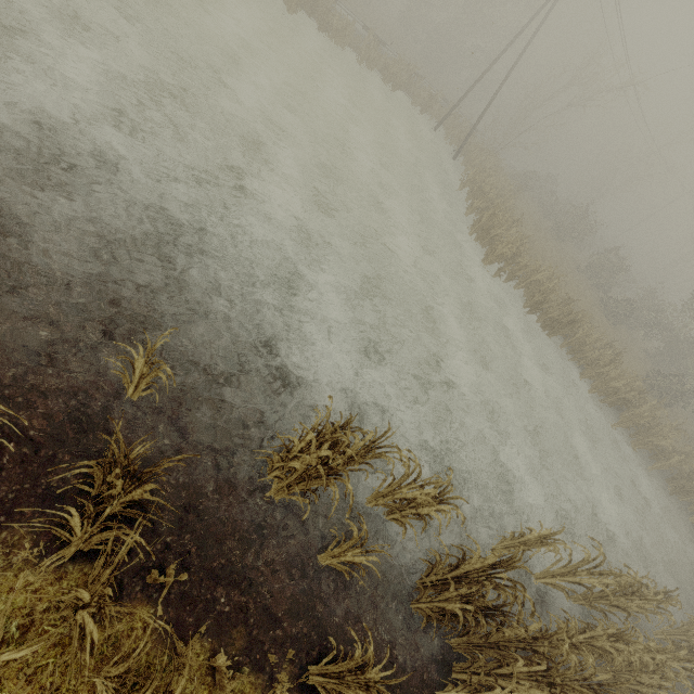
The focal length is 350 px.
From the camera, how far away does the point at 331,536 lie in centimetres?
527

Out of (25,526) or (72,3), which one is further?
(72,3)

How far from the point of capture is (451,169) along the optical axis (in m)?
24.3

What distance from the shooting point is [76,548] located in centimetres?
317

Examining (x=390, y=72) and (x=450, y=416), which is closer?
(x=450, y=416)

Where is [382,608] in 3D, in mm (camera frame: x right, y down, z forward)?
(522, 3877, 5137)

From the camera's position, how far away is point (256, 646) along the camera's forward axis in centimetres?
400

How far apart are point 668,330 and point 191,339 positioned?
3487 centimetres

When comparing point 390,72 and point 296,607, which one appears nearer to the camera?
point 296,607

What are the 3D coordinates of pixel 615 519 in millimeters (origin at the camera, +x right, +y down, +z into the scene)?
(8756, 5642, 11320)

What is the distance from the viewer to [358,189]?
13.1m

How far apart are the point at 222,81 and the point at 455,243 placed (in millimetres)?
11191

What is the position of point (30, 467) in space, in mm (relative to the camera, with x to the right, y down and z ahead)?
(-3327, 1273, 3652)

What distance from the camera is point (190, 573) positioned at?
3994 mm

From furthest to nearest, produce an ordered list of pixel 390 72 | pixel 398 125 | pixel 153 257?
pixel 390 72 → pixel 398 125 → pixel 153 257

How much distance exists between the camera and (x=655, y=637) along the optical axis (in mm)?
9008

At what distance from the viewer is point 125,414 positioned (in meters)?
4.46

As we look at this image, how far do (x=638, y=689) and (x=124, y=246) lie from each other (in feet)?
40.4

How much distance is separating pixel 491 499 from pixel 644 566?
7.26m

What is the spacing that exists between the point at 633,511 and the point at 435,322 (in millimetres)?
10174

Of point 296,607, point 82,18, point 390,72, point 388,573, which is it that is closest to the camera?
point 296,607

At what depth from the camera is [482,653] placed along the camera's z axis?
16.7ft

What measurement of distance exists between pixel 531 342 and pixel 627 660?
11.5 metres
